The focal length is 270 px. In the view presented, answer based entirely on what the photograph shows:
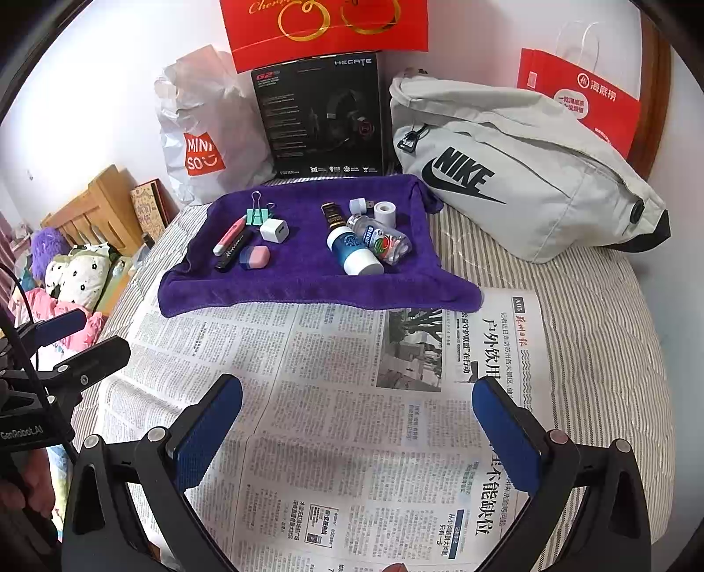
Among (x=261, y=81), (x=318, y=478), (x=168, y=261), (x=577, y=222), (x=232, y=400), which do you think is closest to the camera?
(x=232, y=400)

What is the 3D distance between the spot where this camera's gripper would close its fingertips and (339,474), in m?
0.12

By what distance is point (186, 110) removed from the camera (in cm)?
27.4

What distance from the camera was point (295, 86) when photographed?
1.064ft

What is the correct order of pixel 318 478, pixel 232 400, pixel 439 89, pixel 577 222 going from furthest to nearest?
1. pixel 439 89
2. pixel 577 222
3. pixel 318 478
4. pixel 232 400

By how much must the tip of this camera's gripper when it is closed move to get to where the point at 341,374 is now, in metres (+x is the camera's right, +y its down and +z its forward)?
(-0.016, 0.034, 0.120)

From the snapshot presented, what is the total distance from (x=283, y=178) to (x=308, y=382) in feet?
1.36

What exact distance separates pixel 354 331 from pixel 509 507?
232 millimetres

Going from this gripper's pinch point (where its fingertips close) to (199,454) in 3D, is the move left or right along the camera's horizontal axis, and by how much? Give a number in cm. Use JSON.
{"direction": "left", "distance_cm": 5.3}

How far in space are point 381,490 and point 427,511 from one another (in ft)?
0.14

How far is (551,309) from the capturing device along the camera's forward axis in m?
0.27

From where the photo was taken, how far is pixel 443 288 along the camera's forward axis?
0.26 metres

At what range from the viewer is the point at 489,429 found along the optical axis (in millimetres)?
87

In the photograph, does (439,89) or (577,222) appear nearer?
(577,222)

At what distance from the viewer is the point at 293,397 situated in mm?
238

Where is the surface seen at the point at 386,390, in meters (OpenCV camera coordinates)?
(0.027, 0.082, 0.236)

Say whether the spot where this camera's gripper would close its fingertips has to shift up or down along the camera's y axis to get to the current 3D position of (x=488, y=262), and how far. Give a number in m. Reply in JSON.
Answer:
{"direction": "up", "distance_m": 0.084}

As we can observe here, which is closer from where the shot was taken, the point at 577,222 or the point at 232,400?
the point at 232,400

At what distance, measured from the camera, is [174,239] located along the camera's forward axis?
0.42 m

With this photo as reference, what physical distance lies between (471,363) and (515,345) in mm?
54

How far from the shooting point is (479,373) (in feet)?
0.76

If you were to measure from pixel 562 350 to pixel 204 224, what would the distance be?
0.52m

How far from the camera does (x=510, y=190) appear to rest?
0.868 ft

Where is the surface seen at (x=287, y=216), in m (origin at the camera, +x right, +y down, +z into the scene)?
(-0.109, -0.129, 0.398)

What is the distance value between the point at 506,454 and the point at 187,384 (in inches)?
11.84

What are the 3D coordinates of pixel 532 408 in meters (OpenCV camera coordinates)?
(0.165, 0.102, 0.201)
